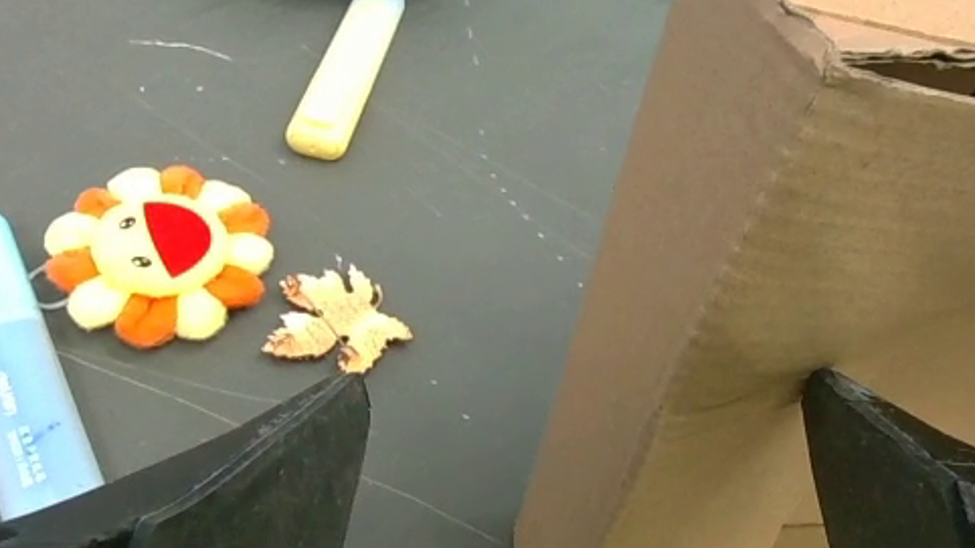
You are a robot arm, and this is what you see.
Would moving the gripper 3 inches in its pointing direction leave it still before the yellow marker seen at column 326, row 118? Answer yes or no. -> yes
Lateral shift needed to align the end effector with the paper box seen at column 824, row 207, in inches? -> 1.3 inches to the right
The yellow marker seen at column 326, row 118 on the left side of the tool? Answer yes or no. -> yes
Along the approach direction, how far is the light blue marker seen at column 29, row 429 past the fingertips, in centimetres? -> roughly 2.3 centimetres
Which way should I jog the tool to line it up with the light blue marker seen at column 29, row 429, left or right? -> left
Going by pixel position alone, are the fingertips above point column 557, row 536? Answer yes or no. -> yes
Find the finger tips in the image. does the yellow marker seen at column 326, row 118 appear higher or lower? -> higher
